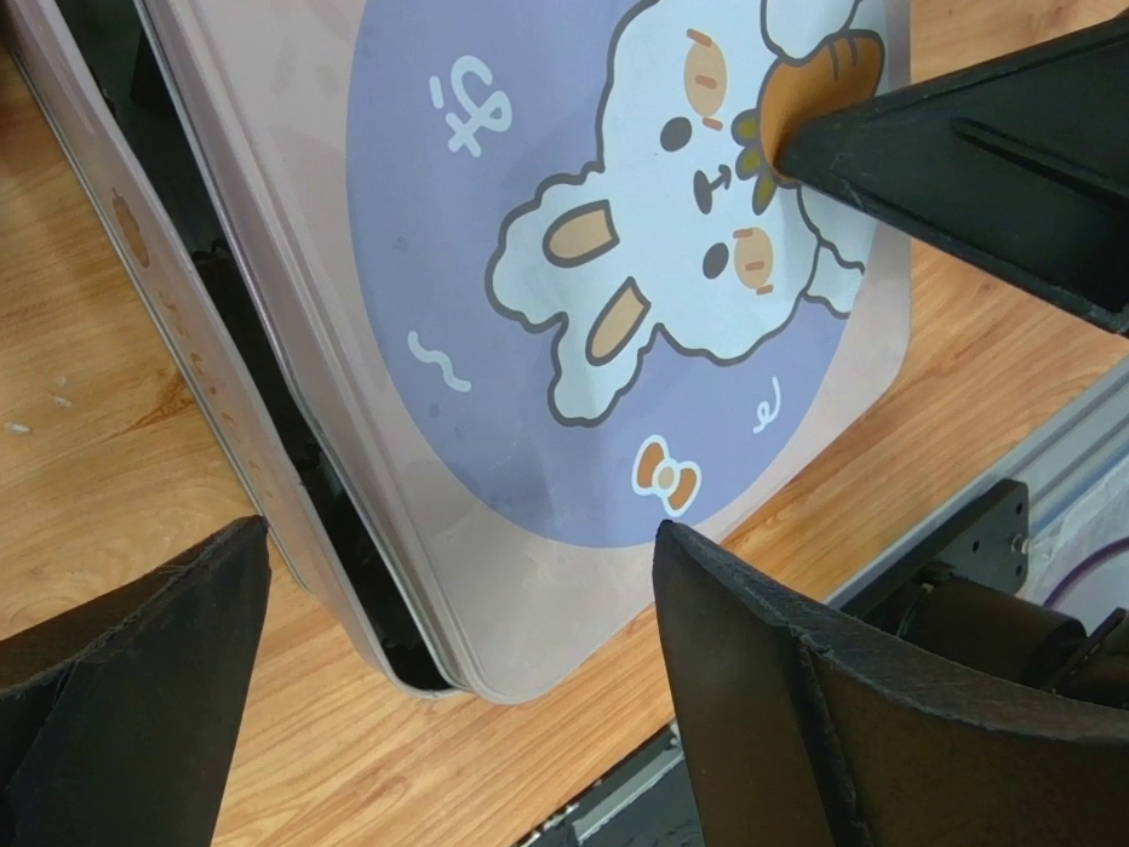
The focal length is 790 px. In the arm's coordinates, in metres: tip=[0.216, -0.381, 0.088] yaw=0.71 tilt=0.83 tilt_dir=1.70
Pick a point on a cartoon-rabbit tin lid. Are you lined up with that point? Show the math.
Cartoon-rabbit tin lid: pixel (590, 322)
Spot straight below the gripper: (443, 534)
Gap right in the image ≈ 0.035 m
Gap up in the image ≈ 0.040 m
Image right, in the arm's axes = (cos(yaw), sin(yaw)) = (cos(0.71), sin(0.71)) = (0.758, 0.652)
Image up, in the arm's axes = (-sin(yaw), cos(yaw)) = (-0.652, 0.758)
Move = gap right · image right + gap up · image up = 0.035 · (0.758, 0.652) + 0.040 · (-0.652, 0.758) = (0.000, 0.053) m
New position = tip + move = (0.216, -0.381) + (0.000, 0.053) = (0.216, -0.328) m
Length of the move = √(0.000² + 0.053²) = 0.053 m
Lined up (within 0.02 m)? 0.053 ≥ 0.02, so no
